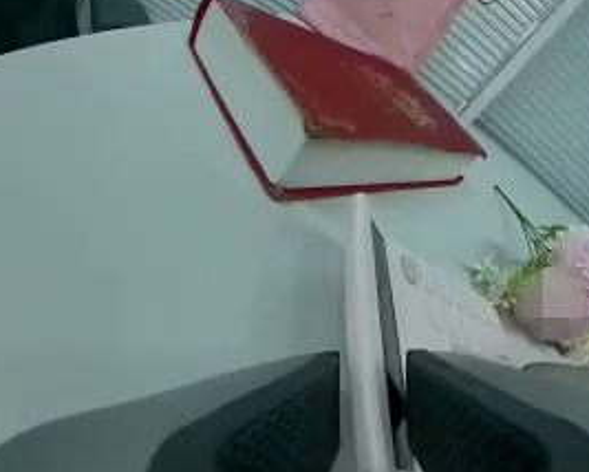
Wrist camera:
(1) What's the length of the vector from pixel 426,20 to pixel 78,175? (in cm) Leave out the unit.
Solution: 46.8
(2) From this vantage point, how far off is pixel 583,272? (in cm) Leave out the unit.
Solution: 17.5
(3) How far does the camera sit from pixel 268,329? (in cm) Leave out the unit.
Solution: 14.4
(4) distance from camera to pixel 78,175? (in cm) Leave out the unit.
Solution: 14.3
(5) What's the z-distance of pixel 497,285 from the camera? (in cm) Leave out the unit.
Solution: 22.6
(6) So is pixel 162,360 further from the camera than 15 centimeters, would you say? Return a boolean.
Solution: false
